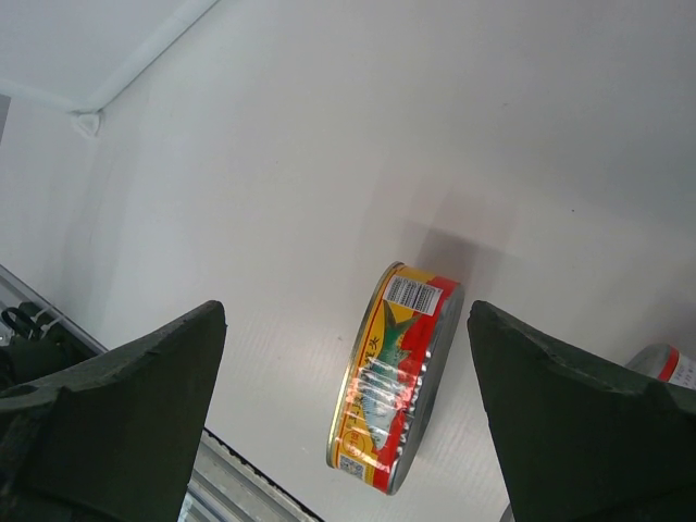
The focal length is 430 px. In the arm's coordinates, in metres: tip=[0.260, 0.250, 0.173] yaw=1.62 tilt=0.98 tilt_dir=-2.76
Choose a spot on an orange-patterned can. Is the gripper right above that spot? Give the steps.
Orange-patterned can: pixel (395, 369)
Spot straight below the gripper: (429, 291)
Gap right in the image ≈ -0.016 m
Gap up in the image ≈ -0.043 m
Image right, in the arm's axes = (cos(yaw), sin(yaw)) = (cos(1.62), sin(1.62)) = (-0.049, 0.999)
Image up, in the arm's axes = (-sin(yaw), cos(yaw)) = (-0.999, -0.049)
Move = gap right × image right + gap up × image up = -0.016 × (-0.049, 0.999) + (-0.043) × (-0.999, -0.049) = (0.044, -0.014) m
New position = tip + move = (0.260, 0.250) + (0.044, -0.014) = (0.304, 0.236) m
Length of the move = √(0.044² + (-0.014)²) = 0.046 m
Lined up (within 0.02 m)? 0.046 ≥ 0.02, so no
